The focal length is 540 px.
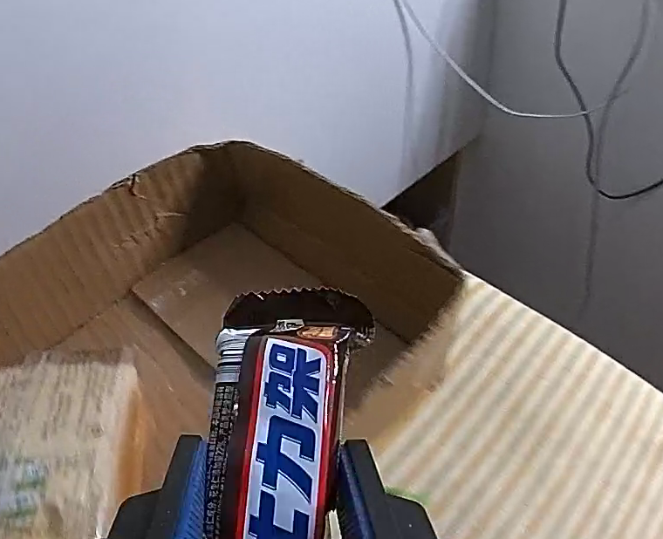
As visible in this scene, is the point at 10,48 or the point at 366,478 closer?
the point at 366,478

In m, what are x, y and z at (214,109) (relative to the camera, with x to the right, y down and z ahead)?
(-0.073, -0.103, 0.328)

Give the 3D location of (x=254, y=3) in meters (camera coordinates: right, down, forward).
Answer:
(-0.044, -0.169, 0.307)

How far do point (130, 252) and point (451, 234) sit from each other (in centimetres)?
55.4

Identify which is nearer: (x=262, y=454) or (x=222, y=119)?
(x=262, y=454)

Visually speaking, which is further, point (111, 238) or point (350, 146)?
point (350, 146)

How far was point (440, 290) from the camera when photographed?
220 millimetres

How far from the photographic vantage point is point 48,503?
16.3 centimetres

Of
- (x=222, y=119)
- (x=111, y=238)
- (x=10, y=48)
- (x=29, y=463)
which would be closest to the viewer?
(x=29, y=463)

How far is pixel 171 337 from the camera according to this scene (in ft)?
0.86

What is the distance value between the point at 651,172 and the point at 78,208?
521mm

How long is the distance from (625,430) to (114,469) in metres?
0.23

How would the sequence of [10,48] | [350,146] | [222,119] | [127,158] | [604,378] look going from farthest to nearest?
[350,146] > [222,119] > [127,158] > [604,378] > [10,48]

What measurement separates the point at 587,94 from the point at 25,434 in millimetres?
550

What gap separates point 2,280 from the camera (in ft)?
0.74

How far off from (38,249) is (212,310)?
0.311 ft

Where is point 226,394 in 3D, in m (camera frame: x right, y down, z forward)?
(-0.023, 0.028, 0.117)

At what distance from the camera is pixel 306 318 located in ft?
0.44

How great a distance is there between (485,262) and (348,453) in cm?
65.6

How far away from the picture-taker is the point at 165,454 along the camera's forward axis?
0.22 meters

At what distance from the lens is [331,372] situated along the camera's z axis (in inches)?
4.65

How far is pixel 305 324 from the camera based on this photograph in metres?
0.13

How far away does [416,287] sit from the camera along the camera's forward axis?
0.765 feet
